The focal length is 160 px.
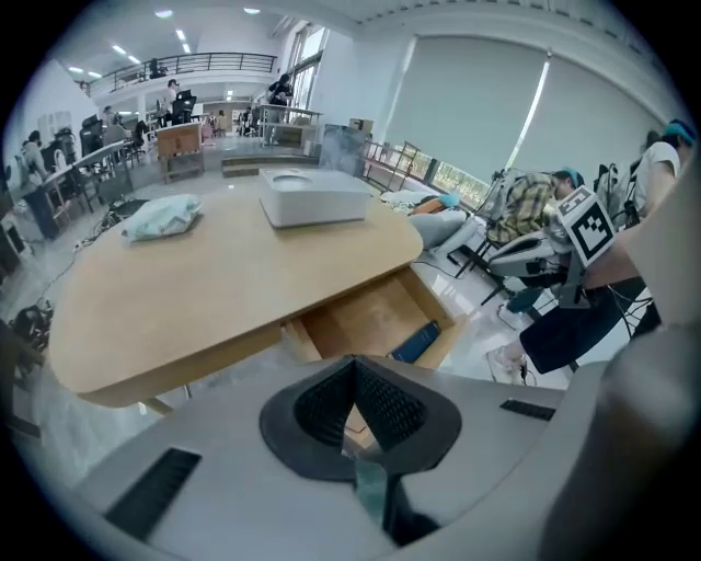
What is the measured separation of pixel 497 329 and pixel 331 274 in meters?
1.366

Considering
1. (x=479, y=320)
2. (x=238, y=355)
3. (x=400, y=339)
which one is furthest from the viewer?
(x=479, y=320)

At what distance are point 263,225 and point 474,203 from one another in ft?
7.700

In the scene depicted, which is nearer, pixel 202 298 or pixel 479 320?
pixel 202 298

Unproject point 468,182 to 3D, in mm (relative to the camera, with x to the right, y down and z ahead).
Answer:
(1477, -1171, 1645)

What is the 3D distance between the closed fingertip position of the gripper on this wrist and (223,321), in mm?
185

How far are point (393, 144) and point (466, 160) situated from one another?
113.4 cm

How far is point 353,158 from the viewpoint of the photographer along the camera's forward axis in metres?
2.123

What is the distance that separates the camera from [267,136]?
2.791 meters

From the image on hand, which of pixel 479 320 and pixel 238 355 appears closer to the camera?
pixel 238 355

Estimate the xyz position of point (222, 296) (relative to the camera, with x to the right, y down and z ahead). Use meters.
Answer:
(-0.182, 0.030, 0.202)

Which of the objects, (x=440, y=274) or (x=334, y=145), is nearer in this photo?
(x=440, y=274)

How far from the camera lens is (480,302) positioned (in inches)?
43.94

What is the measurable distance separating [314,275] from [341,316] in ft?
0.443

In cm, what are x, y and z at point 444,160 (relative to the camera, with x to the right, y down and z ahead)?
(117.5, -144.4, 165.4)

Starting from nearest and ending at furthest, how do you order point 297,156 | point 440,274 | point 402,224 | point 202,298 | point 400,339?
point 202,298 < point 400,339 < point 402,224 < point 440,274 < point 297,156

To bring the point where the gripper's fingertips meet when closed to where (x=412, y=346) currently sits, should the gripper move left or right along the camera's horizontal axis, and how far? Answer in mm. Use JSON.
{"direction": "right", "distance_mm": 135}

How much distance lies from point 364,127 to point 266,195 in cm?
277.9

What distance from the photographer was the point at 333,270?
29.5cm

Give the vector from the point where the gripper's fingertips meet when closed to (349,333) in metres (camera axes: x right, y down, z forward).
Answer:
(-0.008, 0.072, 0.236)

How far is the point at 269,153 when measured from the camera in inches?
89.25

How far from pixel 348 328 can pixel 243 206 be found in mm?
414

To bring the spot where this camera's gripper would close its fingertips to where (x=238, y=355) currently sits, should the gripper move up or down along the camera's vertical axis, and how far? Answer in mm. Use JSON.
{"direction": "down", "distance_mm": 81}

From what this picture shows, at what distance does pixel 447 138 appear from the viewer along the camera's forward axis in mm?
1496

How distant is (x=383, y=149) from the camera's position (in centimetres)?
200.6

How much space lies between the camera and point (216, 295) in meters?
0.200

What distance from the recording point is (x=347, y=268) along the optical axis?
30.5 cm
